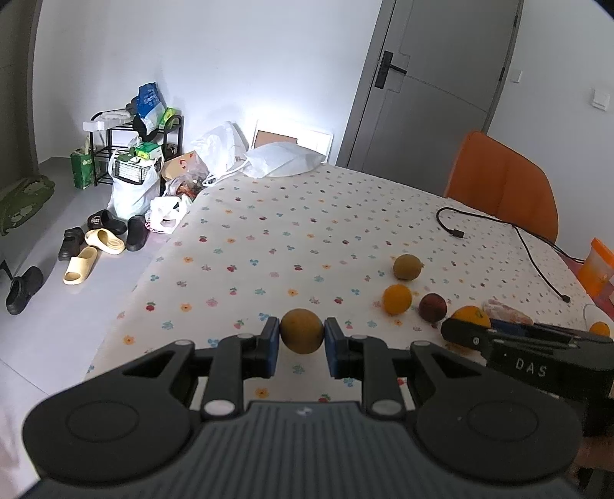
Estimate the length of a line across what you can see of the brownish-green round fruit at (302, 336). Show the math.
True span ≈ 2.3 cm
Endpoints: (302, 308), (302, 354)
Apparent span = 354 - 308 = 46 px
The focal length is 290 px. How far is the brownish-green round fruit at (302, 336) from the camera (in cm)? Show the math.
Distance = focal length × true span / apparent span = 290 × 2.3 / 46 = 14.5 cm
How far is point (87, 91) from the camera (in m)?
1.341
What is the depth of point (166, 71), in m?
1.348
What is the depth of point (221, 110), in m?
1.523
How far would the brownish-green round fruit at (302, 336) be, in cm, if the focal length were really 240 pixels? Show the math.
Distance = focal length × true span / apparent span = 240 × 2.3 / 46 = 12.0 cm
